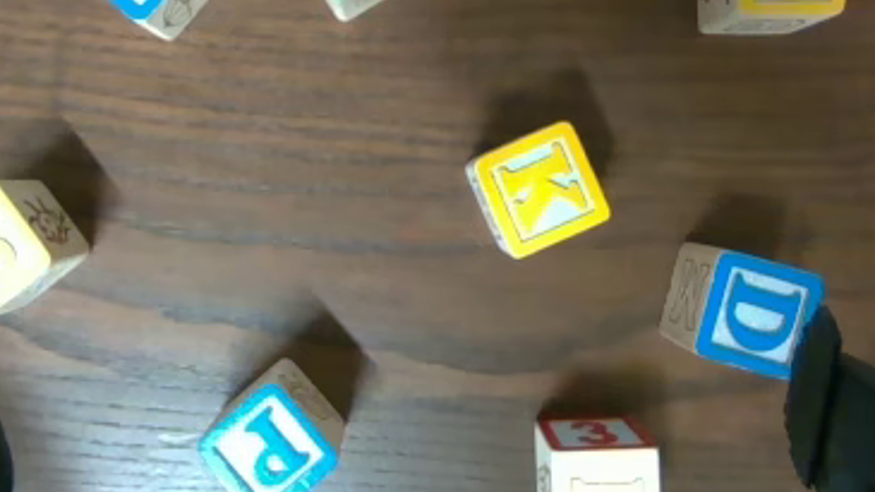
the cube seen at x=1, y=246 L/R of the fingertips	Left.
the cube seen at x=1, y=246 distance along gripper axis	0.117 m.
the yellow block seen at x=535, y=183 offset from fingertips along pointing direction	0.123 m.
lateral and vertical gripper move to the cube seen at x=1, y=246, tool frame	Left by 0.108 m, down by 0.042 m.
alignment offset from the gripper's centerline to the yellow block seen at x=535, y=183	Right by 0.042 m, down by 0.025 m.
